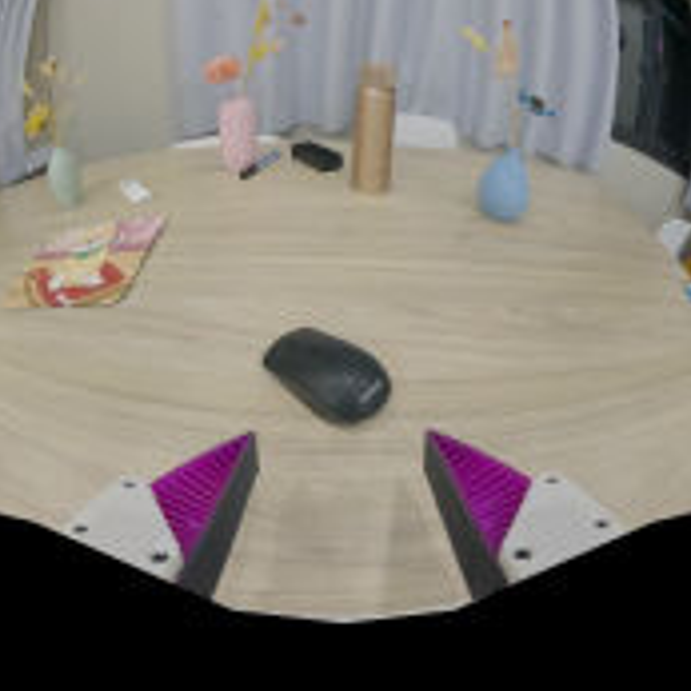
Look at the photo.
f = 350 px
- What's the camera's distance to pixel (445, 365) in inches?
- about 12.2 inches
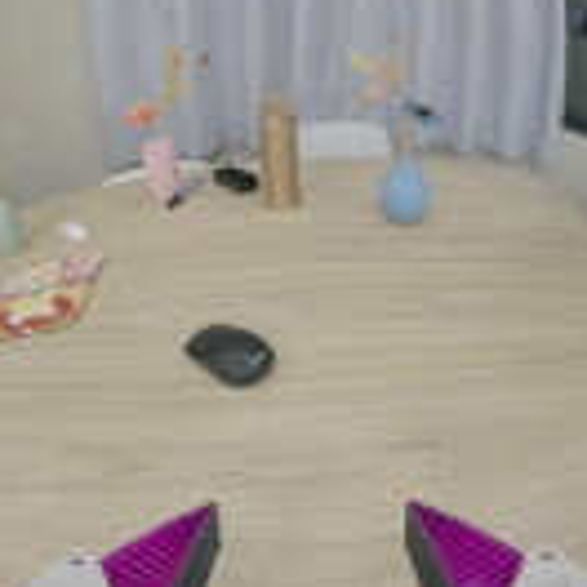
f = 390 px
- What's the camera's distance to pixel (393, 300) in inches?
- about 19.8 inches
